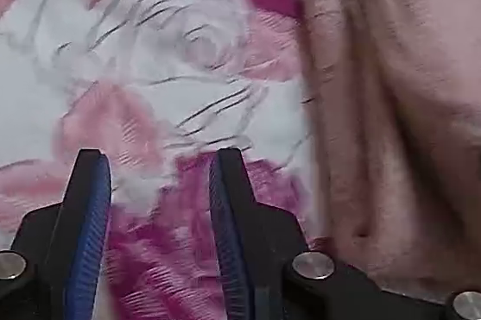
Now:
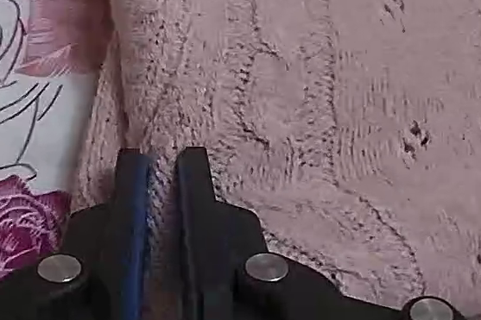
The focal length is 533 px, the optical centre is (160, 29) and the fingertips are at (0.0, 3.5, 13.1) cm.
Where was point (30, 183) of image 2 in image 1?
[245, 152]
